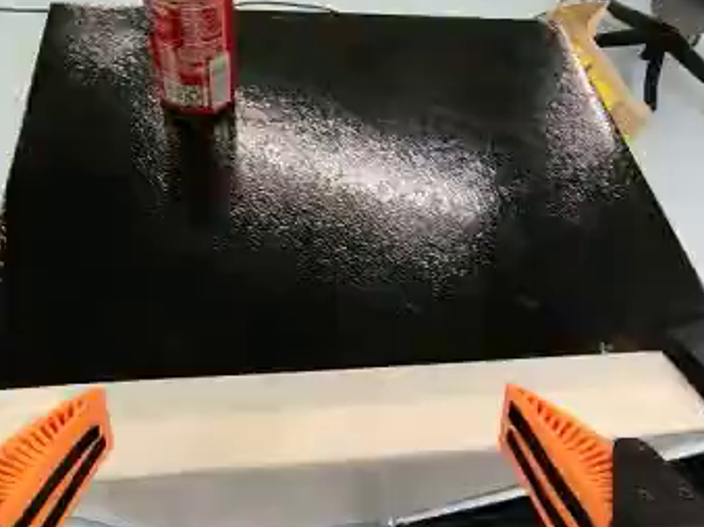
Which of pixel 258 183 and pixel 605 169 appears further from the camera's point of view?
pixel 605 169

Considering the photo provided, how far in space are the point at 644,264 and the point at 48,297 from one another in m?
0.395

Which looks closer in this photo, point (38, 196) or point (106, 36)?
point (38, 196)

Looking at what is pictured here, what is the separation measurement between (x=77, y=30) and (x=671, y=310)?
1.642 feet

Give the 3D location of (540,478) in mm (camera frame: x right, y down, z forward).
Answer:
(57, 66, 153)

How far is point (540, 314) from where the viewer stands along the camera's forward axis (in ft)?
1.092

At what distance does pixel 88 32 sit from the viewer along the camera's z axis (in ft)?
1.333

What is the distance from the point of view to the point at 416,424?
0.903ft

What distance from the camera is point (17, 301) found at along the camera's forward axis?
0.272 metres

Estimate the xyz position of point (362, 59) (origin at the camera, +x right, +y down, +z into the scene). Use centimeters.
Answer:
(0.8, -17.6, 44.4)

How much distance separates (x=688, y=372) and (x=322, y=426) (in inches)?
9.07

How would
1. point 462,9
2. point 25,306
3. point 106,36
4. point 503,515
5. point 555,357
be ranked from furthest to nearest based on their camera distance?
point 462,9 > point 503,515 > point 106,36 > point 555,357 > point 25,306

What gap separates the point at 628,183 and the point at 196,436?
370 mm

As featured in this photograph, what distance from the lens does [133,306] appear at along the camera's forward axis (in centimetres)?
28.4

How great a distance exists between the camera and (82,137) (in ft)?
1.130

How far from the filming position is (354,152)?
38.1 centimetres

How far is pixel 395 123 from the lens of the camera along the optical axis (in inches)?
15.98

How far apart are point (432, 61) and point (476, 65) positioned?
0.130 ft

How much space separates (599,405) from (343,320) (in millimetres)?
157

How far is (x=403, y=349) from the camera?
0.301 metres

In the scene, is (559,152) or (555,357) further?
(559,152)

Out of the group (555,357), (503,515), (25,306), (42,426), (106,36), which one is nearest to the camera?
(42,426)

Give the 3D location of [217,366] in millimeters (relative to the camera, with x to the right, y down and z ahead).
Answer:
(-76, 59, 273)
